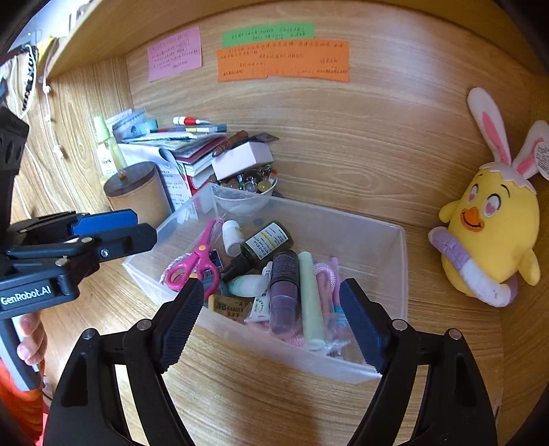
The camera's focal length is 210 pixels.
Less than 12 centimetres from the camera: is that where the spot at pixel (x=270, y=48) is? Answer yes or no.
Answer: no
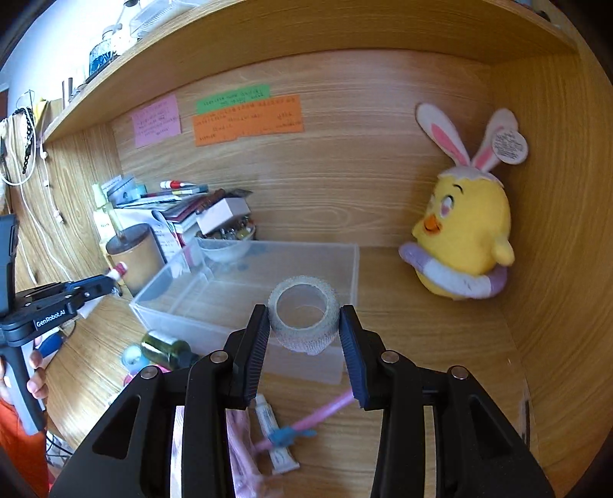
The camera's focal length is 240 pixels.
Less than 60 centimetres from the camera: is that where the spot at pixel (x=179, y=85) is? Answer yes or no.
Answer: yes
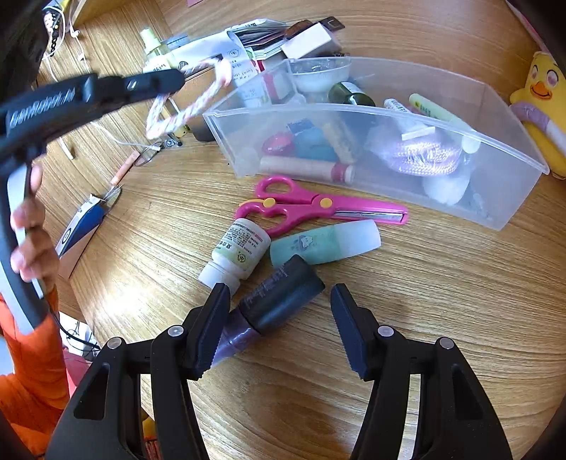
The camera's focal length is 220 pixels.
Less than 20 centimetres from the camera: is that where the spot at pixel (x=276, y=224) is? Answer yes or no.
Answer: yes
